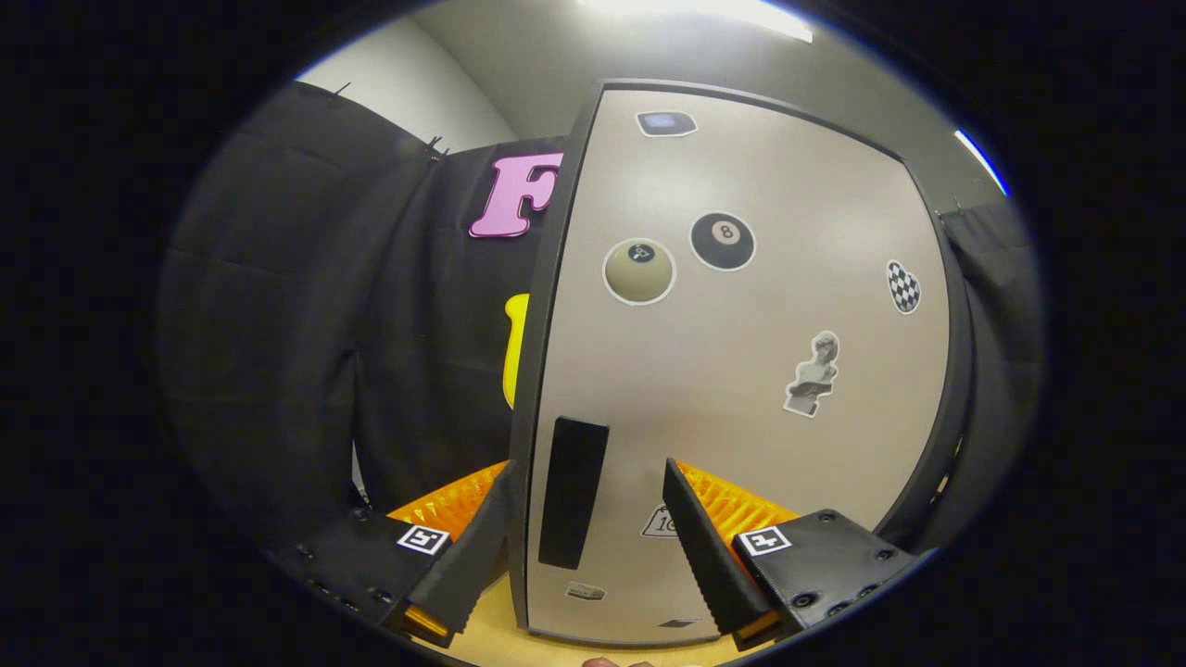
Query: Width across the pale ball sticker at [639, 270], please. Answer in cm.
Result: About 4.3 cm.
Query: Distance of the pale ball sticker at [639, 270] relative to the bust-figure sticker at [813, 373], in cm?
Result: About 13.5 cm.
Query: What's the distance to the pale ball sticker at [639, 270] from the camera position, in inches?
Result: About 7.1 in.
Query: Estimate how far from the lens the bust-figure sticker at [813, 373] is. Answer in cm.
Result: About 15.8 cm.
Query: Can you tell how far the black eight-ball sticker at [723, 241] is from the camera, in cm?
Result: About 17.2 cm.
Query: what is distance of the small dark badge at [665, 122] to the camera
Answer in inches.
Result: About 7.2 in.
